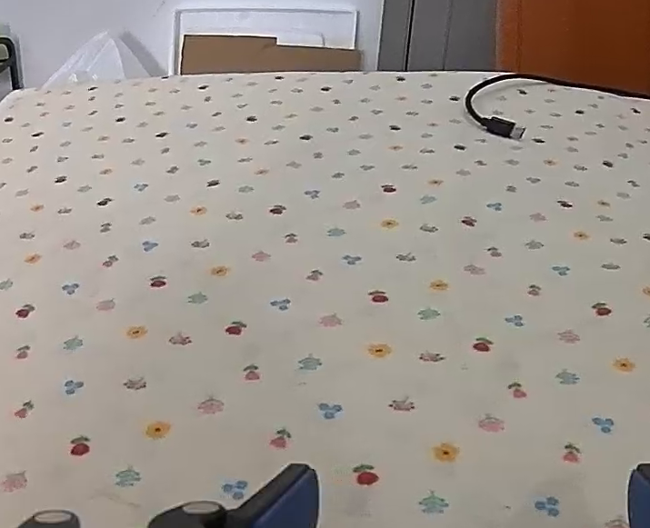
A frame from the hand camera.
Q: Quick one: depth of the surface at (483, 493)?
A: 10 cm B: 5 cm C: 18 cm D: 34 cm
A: C
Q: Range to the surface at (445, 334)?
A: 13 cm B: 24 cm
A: B
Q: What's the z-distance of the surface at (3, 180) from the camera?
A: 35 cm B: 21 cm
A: A
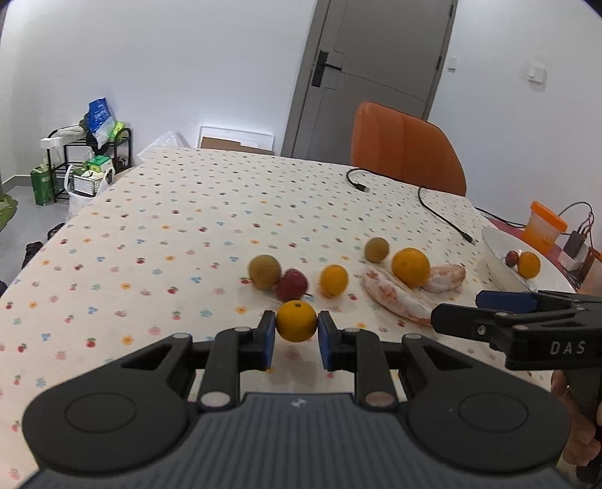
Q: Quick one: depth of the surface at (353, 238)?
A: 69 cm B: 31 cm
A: B
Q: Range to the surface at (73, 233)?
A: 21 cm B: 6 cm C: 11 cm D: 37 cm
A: A
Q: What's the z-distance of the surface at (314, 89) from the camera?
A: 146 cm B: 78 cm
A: A
